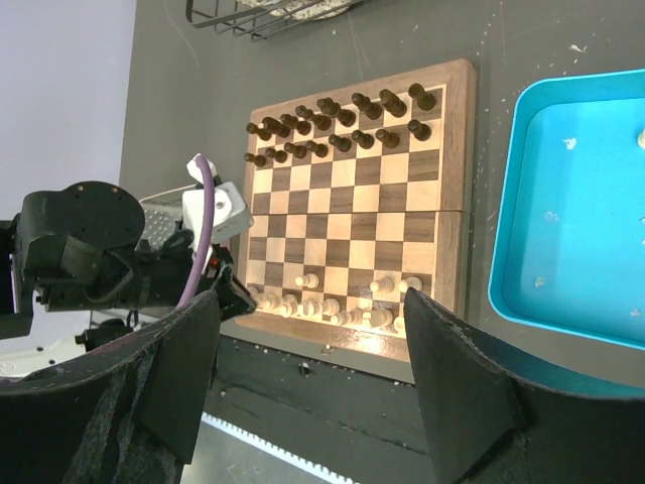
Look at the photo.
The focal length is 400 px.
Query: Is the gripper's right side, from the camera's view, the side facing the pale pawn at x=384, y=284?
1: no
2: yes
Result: 2: yes
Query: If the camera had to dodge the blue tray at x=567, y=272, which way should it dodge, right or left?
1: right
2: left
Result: 2: left
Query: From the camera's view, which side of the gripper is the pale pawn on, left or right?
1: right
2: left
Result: 1: right
